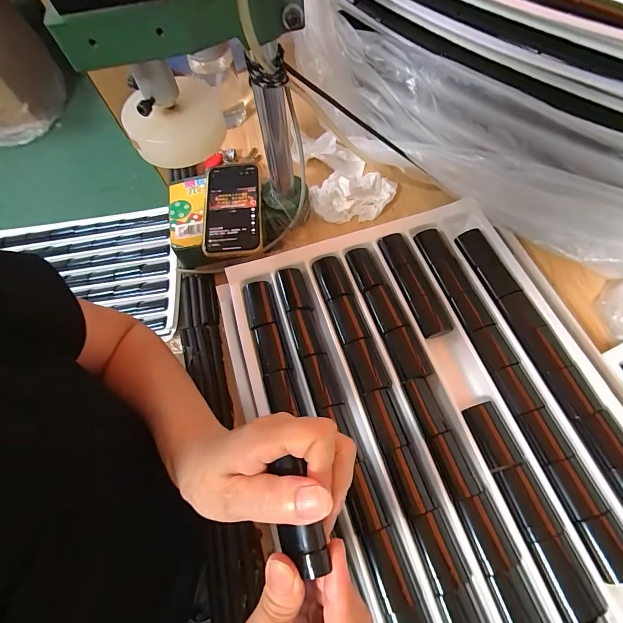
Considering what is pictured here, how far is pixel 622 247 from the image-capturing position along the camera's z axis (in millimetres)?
340

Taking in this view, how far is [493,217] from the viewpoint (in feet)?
1.37

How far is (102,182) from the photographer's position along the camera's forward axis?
187.8 cm

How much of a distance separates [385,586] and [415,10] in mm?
570

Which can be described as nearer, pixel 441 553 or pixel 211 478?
pixel 211 478

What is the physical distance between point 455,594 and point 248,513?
0.23 meters

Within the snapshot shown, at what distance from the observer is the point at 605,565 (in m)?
0.29

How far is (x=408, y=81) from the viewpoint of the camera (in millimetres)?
429

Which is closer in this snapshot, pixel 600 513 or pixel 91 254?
pixel 600 513

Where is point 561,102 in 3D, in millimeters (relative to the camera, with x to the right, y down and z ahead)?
(242, -202, 344)

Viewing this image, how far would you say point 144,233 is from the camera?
32.69 inches

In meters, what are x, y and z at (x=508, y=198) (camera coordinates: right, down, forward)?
(0.216, -0.124, 0.390)

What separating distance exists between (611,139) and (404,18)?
256 mm

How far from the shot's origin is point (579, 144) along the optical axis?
34.7 centimetres

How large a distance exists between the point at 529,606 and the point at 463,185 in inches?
16.55

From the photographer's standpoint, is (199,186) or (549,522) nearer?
(549,522)

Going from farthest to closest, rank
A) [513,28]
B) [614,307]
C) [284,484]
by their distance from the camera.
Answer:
[614,307]
[513,28]
[284,484]

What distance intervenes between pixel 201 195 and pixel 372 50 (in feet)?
0.95

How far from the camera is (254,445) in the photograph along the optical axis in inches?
7.63

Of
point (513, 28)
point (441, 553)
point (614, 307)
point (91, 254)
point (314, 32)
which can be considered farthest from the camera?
point (91, 254)

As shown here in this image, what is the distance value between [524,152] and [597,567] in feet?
1.28

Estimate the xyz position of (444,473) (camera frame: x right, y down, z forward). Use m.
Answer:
(0.123, 0.150, 0.331)

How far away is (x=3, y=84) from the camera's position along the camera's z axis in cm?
167.6
